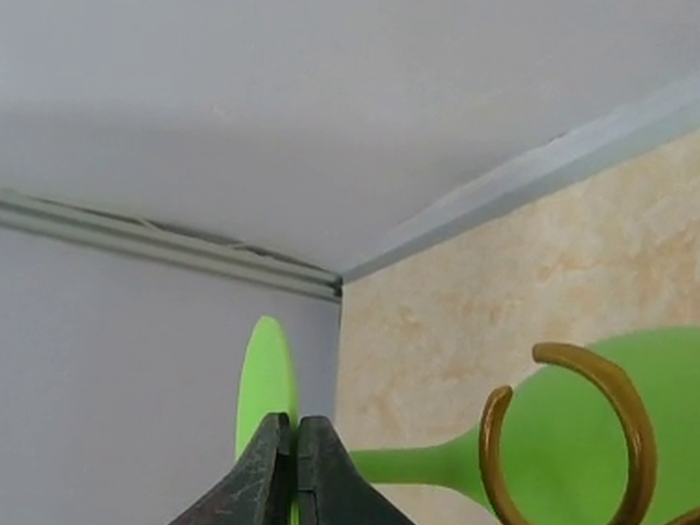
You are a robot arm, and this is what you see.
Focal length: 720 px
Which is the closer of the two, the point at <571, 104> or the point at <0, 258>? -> the point at <571, 104>
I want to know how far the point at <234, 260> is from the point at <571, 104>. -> ~43.6 centimeters
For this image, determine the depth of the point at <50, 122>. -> ~61.9 centimeters
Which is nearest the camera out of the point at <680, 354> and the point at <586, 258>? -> the point at <680, 354>
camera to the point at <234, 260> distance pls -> ~85.7 centimeters
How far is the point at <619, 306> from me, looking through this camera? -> ~51.8 centimeters
